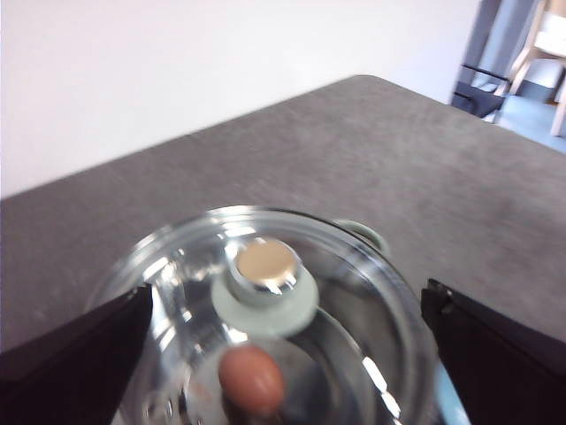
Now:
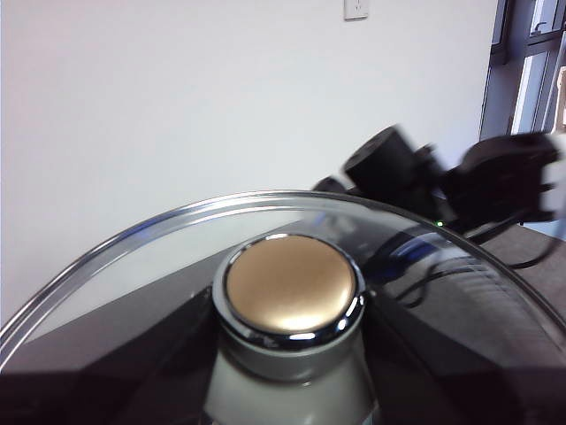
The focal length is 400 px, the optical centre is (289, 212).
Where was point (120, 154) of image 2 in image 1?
out of view
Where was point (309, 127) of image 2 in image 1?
out of view
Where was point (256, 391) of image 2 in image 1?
moved
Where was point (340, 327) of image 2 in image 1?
moved
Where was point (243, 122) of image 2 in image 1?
out of view
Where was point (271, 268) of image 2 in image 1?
moved
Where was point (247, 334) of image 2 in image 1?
moved
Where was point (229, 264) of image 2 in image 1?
moved
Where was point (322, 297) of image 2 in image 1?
moved
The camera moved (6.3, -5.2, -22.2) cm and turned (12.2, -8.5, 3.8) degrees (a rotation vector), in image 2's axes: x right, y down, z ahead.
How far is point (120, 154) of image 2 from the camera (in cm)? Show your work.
In image 1: out of view, so can't triangulate
Estimated depth ≈ 76.3 cm
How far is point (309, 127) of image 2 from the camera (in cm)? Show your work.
In image 1: out of view, so can't triangulate
Estimated depth ≈ 104.8 cm
